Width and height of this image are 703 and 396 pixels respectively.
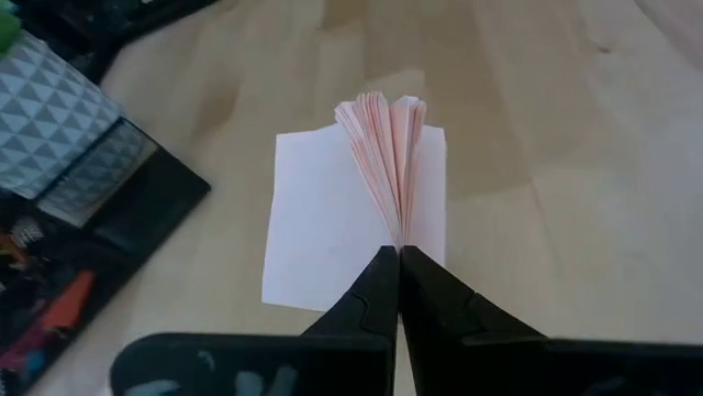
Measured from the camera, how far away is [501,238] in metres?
0.187

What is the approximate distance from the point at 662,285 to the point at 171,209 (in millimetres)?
324

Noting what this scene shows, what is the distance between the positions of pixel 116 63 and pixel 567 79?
24.89 inches

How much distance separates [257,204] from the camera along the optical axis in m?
0.271

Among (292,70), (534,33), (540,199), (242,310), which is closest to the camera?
(540,199)

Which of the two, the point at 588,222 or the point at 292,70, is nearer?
the point at 588,222

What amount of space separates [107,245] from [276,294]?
0.242 metres

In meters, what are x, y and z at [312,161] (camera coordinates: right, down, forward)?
(-0.017, -0.016, 0.139)

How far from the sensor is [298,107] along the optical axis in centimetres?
31.5

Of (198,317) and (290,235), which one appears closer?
(290,235)

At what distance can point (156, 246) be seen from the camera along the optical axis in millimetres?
286

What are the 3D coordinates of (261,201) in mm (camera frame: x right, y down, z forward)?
(-70, 0, 270)

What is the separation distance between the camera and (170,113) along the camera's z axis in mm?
403

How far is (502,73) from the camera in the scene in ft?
0.806

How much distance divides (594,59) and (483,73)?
6.7cm

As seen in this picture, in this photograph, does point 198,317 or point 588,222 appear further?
point 198,317

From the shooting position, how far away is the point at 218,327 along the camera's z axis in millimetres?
225

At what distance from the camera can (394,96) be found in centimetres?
27.5

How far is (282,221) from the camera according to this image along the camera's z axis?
0.142 m

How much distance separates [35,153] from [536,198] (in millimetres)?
398

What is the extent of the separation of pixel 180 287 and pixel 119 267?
0.204 ft

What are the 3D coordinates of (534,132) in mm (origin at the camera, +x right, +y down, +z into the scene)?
(108, -41, 212)

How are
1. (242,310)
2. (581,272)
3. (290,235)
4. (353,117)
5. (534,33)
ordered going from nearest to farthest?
(353,117), (290,235), (581,272), (242,310), (534,33)
